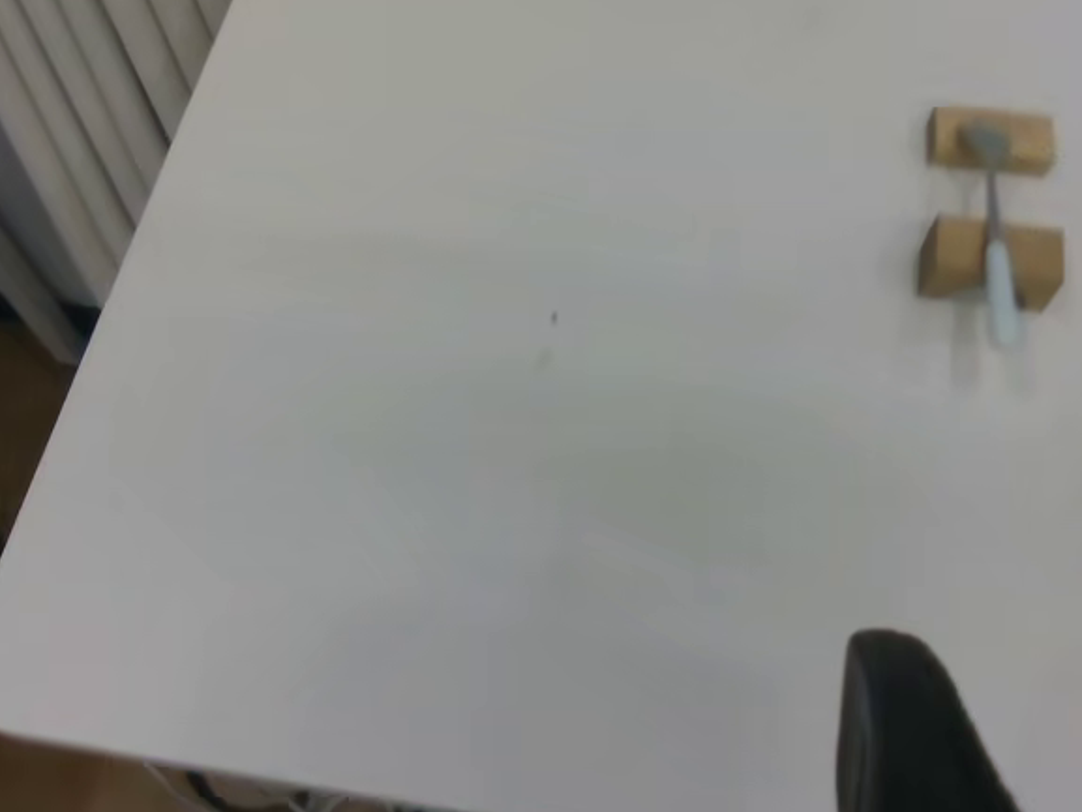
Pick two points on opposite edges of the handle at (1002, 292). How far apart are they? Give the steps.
Real size ≈ 5.2 cm
Edge pixels: (998, 240), (1008, 348)
Size in pixels = √((1008 - 998)² + (348 - 240)²) = 108 px
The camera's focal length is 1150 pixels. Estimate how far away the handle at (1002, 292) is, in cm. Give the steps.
Depth = focal length · real size / size in pixels = 1150 · 5.2 / 108 = 55.4 cm
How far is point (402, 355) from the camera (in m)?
0.557
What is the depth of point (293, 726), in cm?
48.1
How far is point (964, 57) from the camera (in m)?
0.641
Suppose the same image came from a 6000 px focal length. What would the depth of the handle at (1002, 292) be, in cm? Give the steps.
Depth = focal length · real size / size in pixels = 6000 · 5.2 / 108 = 288.9 cm
